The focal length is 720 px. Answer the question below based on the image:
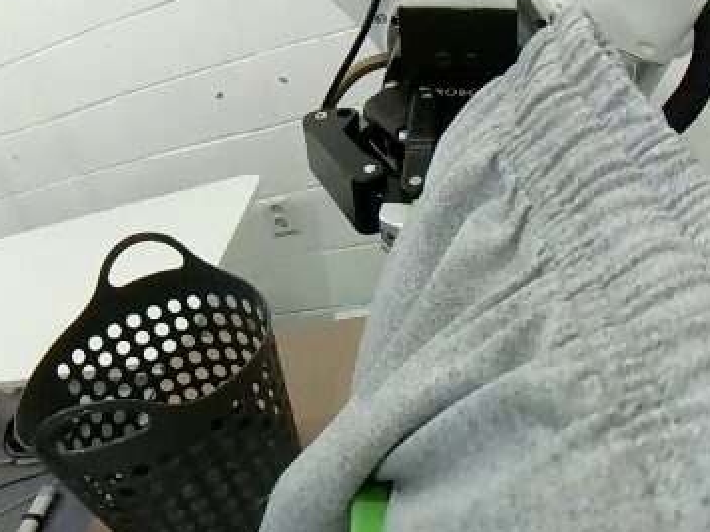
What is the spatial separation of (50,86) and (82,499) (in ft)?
4.904

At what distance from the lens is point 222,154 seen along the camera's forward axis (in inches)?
70.49

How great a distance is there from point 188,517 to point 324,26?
4.240 feet

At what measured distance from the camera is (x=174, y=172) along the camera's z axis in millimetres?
1831

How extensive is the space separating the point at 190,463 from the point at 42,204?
64.47 inches

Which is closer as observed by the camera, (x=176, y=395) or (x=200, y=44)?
(x=176, y=395)

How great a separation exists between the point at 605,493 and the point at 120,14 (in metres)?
1.775

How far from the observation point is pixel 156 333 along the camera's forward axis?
0.699 m

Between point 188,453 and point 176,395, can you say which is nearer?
point 188,453

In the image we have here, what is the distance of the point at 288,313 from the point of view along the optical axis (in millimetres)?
2054

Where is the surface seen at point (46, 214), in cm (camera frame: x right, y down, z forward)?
(-88.7, -15.7, 195.4)

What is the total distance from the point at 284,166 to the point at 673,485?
1746mm

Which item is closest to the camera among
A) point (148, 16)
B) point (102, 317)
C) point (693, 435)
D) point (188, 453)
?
point (693, 435)

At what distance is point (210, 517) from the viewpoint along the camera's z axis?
56.7 cm

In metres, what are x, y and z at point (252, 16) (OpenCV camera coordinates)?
(-0.230, -0.584, 1.607)

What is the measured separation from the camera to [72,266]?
4.217ft

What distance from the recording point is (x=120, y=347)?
0.678m

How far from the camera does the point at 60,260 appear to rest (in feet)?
4.342

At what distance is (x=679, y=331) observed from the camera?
0.091 m

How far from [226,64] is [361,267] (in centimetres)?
64.8

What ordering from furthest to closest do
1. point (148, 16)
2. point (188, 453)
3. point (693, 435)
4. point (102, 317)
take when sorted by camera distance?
point (148, 16) → point (102, 317) → point (188, 453) → point (693, 435)

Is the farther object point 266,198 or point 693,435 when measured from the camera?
point 266,198

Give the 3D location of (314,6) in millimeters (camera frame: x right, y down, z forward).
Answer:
(-84, -594, 1582)
